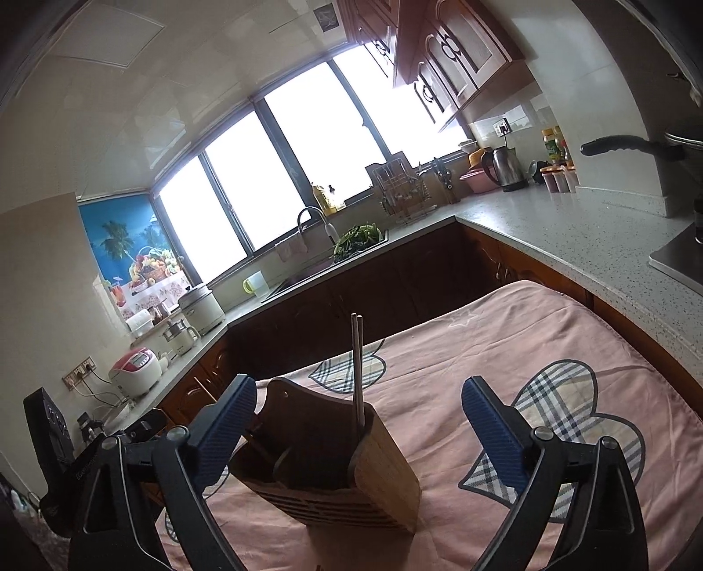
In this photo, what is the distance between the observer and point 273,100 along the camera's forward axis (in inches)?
65.25

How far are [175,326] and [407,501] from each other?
1.66 metres

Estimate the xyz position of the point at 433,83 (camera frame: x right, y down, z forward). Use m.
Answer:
(0.406, -1.155, 1.042)

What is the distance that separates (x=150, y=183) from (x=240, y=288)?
1.50m

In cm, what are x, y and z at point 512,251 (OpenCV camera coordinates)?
(42.7, -13.9, 64.9)

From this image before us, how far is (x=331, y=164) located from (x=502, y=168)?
123.7cm

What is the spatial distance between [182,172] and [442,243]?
7.609 feet

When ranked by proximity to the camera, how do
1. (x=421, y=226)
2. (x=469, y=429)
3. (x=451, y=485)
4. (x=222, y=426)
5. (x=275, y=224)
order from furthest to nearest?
1. (x=275, y=224)
2. (x=421, y=226)
3. (x=469, y=429)
4. (x=451, y=485)
5. (x=222, y=426)

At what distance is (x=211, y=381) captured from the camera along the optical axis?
1250 mm

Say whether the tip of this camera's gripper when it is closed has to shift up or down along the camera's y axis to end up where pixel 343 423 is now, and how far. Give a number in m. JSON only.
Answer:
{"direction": "down", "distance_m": 0.065}

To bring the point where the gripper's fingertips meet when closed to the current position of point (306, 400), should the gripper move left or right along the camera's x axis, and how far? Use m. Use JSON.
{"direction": "left", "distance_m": 0.044}

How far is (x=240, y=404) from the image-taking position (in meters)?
0.10

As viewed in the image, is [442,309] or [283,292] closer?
[442,309]

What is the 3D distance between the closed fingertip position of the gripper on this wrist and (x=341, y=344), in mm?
1380

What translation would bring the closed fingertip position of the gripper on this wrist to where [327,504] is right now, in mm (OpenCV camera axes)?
(-26, 134, 50)

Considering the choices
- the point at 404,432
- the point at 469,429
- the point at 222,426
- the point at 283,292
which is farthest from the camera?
the point at 283,292

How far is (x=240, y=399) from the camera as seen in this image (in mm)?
98

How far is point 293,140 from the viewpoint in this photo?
1789 millimetres

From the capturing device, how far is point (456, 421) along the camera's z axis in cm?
29.9

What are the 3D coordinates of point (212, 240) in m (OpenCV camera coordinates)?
(-1.301, -0.544, 2.144)

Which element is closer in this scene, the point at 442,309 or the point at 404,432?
the point at 404,432

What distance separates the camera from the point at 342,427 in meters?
0.21

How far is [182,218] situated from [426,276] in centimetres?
224.3

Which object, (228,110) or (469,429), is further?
(228,110)

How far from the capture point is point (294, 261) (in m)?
1.90

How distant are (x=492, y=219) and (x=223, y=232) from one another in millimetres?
2103

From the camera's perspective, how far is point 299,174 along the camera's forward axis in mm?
1869
